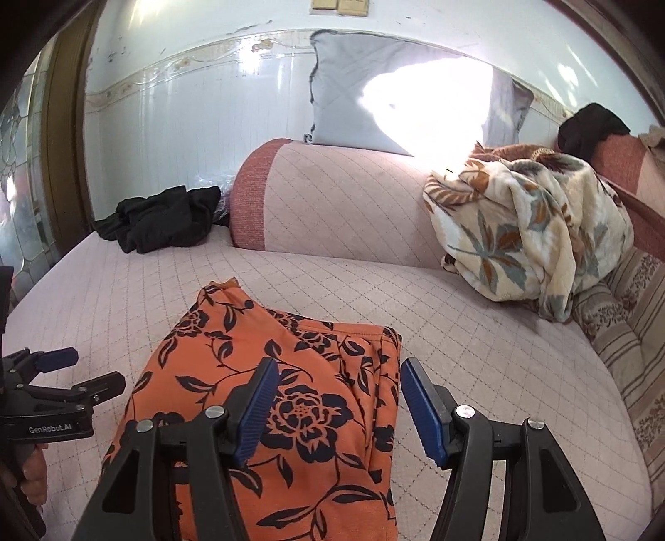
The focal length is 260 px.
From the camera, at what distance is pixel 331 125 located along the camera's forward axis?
559 millimetres

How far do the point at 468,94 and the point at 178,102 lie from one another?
942mm

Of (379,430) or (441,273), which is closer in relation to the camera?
(379,430)

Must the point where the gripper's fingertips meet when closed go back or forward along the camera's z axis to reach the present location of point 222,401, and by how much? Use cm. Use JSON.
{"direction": "forward", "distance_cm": 4.1}

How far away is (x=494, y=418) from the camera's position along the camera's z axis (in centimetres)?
21.9

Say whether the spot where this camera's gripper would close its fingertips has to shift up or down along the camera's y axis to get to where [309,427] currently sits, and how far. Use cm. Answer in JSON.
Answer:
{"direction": "down", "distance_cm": 6.1}

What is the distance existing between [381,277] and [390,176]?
9.33 inches

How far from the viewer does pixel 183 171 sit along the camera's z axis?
72.7cm

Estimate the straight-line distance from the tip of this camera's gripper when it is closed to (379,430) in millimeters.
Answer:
97

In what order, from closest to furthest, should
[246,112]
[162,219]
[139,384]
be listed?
[139,384]
[162,219]
[246,112]

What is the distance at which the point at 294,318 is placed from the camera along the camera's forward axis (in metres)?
0.298

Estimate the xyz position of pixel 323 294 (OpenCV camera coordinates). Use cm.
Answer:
(-1.9, 0.3, 38.6)

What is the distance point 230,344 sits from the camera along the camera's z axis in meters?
0.232

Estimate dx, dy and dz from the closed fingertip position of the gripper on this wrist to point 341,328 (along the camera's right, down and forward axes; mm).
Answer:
(5, 4, 152)

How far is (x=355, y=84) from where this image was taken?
502 millimetres

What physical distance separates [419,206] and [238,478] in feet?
1.722

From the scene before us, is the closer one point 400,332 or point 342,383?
point 342,383

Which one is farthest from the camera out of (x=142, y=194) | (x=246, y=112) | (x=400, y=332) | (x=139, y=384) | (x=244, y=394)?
(x=142, y=194)

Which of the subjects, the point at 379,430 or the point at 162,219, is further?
the point at 162,219

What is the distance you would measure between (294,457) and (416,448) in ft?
0.396

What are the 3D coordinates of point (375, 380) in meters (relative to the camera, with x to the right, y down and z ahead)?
(0.038, 0.083, 0.230)

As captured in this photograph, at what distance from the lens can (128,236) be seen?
1.301 feet

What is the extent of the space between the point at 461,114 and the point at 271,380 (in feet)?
2.510

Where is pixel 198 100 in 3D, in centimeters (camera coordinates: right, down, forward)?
(-46.9, -65.2, 58.7)

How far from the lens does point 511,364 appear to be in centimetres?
28.4

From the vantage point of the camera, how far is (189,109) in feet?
1.979

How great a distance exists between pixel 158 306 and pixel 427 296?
41.9cm
